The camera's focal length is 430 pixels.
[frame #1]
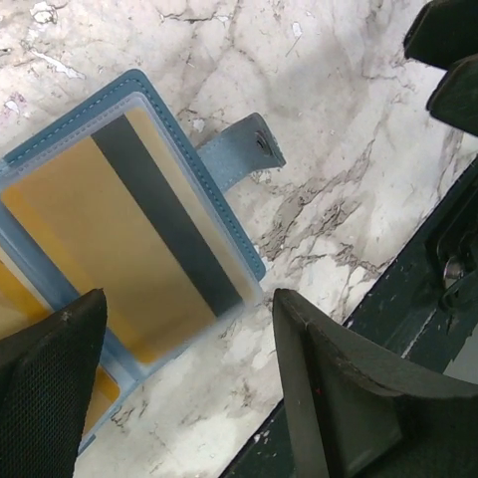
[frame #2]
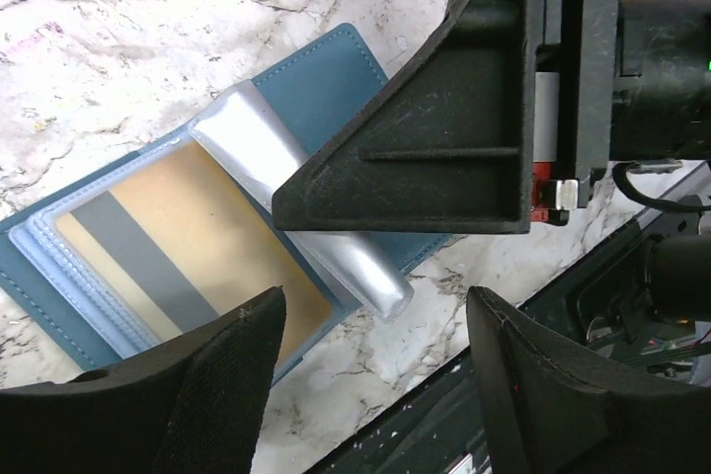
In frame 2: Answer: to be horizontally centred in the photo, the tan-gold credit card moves right.
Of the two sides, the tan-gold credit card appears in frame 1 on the left.
